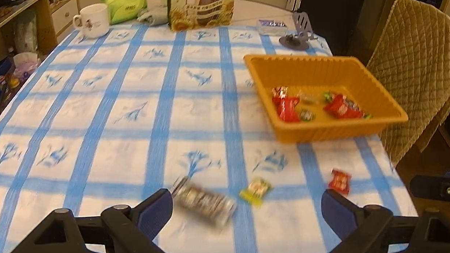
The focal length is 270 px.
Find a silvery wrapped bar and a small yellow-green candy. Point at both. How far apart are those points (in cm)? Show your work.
Silvery wrapped bar: at (203, 203), depth ≈ 33.1 cm
Small yellow-green candy: at (256, 189), depth ≈ 37.1 cm
Difference across the image ≈ 6.8 cm
Depth difference = 37.1 - 33.1 = 4.0 cm
Straight-line distance = √(difference across the image² + depth difference²) = √(6.8² + 4.0²) = 7.9 cm
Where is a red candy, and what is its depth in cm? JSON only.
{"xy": [339, 179], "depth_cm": 39.4}
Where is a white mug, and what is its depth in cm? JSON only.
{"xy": [93, 19], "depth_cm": 63.2}
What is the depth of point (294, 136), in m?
0.439
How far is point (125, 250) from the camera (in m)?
0.068
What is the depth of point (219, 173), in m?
0.395
